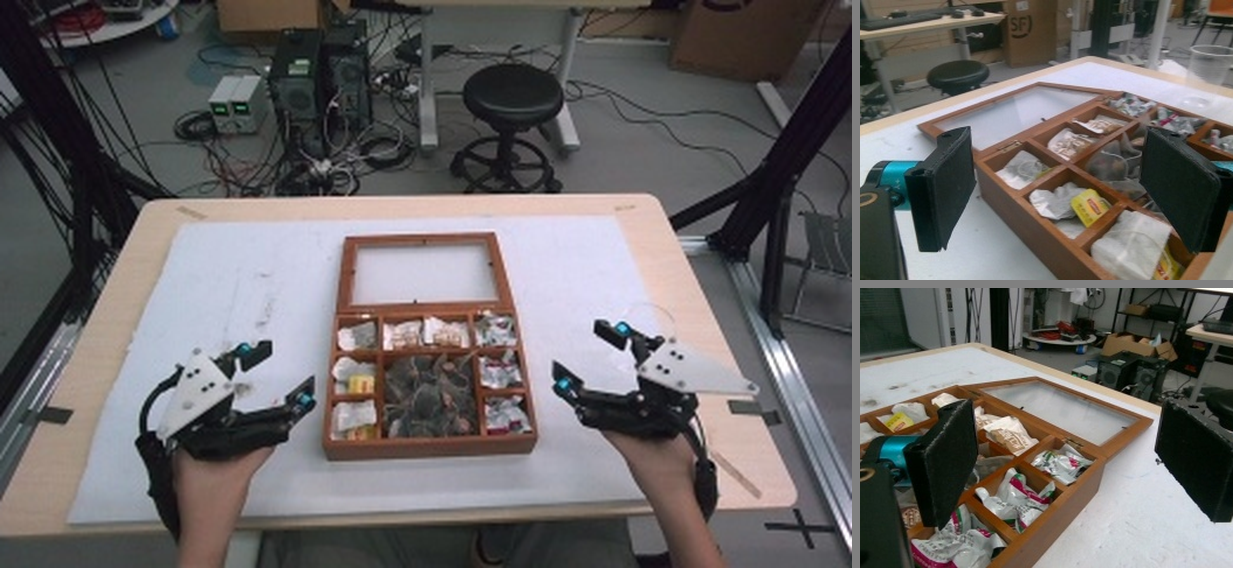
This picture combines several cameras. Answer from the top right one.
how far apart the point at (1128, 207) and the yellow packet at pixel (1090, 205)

3.0 cm

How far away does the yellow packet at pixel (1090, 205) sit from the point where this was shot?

20.8 cm

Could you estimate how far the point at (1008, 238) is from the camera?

23.6 cm

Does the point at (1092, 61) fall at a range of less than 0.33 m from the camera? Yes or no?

no

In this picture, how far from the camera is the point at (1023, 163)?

26.0 cm

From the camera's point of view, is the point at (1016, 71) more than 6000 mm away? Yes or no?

no

